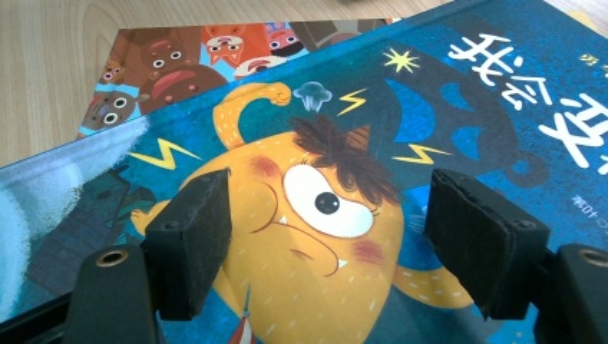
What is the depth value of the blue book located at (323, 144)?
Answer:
12.3 centimeters
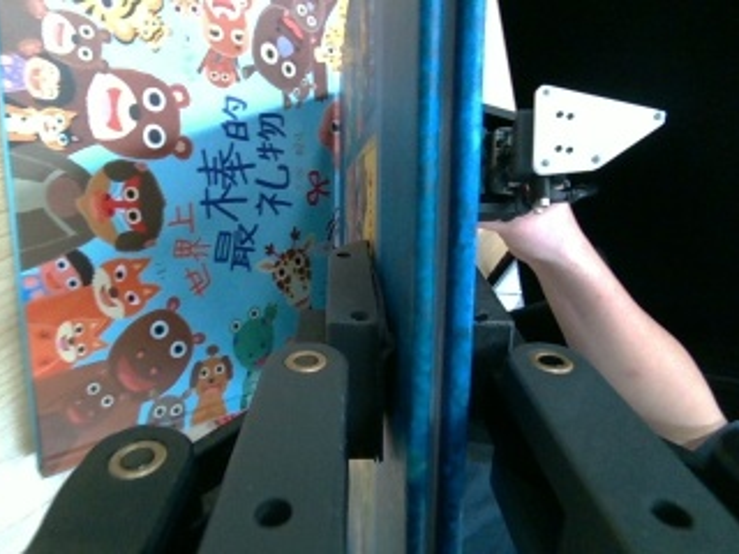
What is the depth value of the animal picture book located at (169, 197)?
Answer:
25.7 centimeters
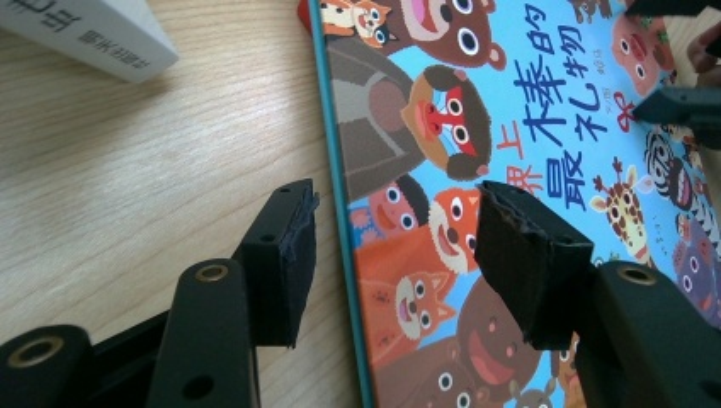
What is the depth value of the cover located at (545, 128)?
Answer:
16.4 centimeters
